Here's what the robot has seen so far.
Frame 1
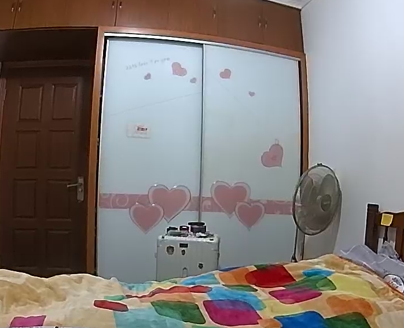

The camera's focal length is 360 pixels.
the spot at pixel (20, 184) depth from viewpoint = 269 cm
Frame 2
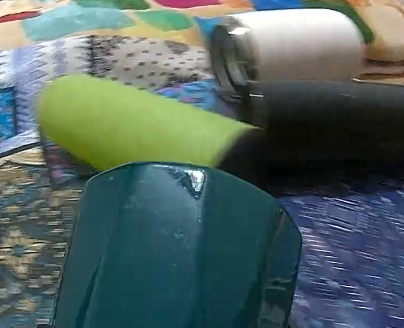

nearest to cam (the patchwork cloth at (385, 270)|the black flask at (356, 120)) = the patchwork cloth
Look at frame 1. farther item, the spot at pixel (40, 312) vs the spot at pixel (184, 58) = the spot at pixel (184, 58)
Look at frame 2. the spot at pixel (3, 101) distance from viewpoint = 42 cm
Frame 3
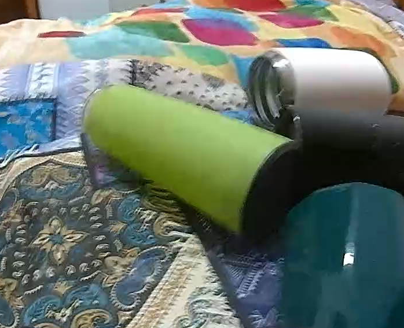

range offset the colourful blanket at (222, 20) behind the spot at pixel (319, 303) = 73 cm
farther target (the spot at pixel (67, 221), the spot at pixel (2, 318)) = the spot at pixel (67, 221)
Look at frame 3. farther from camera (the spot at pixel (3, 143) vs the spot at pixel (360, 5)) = the spot at pixel (360, 5)
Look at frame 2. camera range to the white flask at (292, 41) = 28 cm
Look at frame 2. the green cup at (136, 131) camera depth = 20 cm
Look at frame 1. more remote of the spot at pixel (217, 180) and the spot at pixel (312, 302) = the spot at pixel (217, 180)
